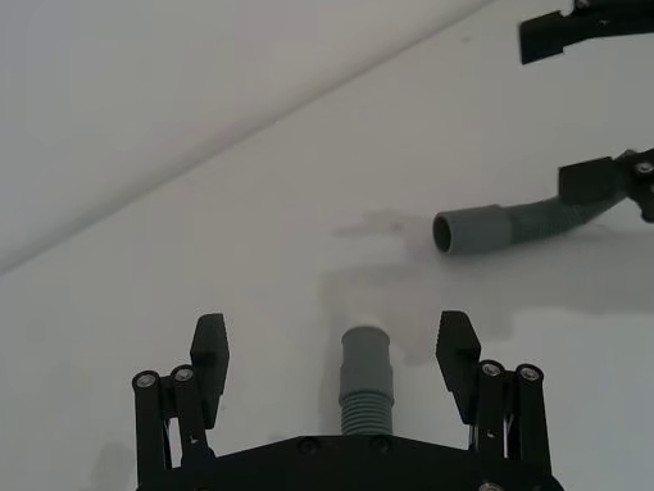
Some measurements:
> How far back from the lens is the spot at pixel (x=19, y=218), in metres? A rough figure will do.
0.38 metres.
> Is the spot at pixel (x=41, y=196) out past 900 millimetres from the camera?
No.
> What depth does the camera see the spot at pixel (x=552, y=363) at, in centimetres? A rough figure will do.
28 centimetres.
